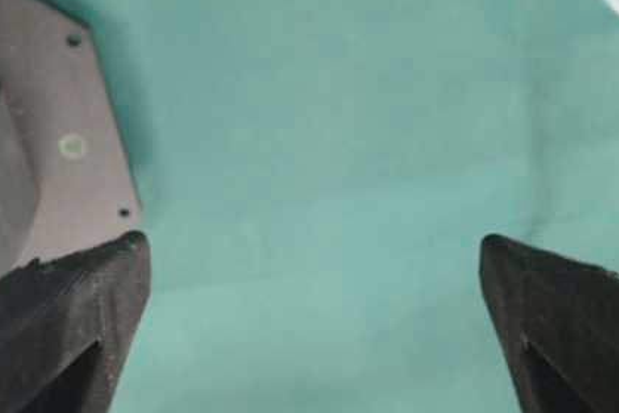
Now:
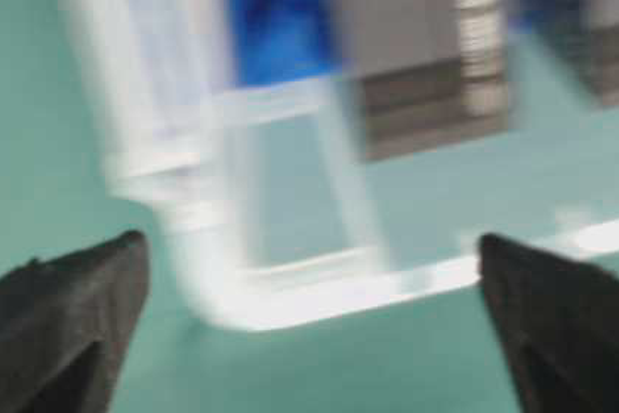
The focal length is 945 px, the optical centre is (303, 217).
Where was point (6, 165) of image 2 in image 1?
[389, 50]
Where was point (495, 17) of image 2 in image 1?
out of view
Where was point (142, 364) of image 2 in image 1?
[468, 274]
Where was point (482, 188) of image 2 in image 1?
out of view
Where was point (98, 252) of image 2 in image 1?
on the gripper
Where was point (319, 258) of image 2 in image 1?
out of view
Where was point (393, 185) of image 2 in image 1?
out of view
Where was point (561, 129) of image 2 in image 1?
out of view
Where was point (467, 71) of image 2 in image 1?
out of view
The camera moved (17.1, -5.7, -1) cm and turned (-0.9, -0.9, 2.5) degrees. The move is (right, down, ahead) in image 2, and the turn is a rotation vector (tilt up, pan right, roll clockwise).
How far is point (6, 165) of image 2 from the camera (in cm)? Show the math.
Match in image 1: (389, 50)
Lens distortion: small
Corrected for the turn = (389, 50) rotated by (0.9, 0.9, -2.5) degrees = (397, 30)
Parallax in x = 397 − 6 = 391 px
Pixels from centre = 397 − 303 = 94 px
Depth = (focal length × move right − pixels from centre × move ahead) / parallax = (945 × 17.1 − 94 × (-1)) / 391 = (16159.5 − (-94)) / 391 = 16253.5 / 391 = 41.6 cm
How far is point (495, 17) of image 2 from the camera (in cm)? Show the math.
Match in image 1: out of view, so can't triangulate
Depth ≈ 29.3 cm
